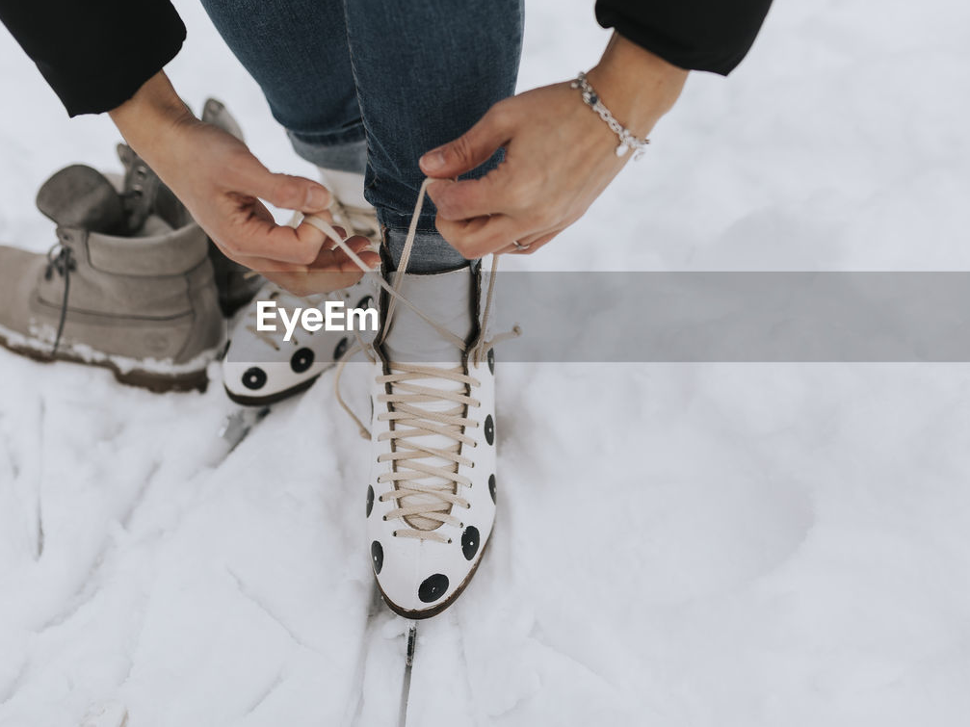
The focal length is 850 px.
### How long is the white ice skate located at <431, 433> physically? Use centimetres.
32.9

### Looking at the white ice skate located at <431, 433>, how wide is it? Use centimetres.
9.8

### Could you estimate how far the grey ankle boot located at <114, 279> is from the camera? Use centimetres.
74.1

